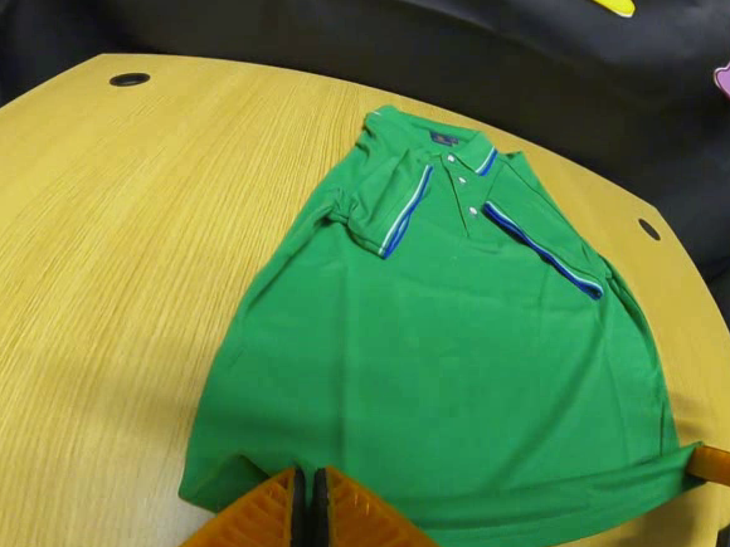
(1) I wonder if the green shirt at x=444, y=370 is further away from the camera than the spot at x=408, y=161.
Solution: no
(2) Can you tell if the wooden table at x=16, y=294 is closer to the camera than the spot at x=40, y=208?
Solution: yes
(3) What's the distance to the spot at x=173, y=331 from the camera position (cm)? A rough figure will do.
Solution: roughly 20 centimetres
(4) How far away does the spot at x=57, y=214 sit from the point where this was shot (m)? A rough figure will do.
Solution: roughly 0.23 metres
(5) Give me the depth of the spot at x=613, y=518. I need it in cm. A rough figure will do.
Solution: roughly 19 centimetres
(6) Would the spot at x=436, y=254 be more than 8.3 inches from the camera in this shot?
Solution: yes
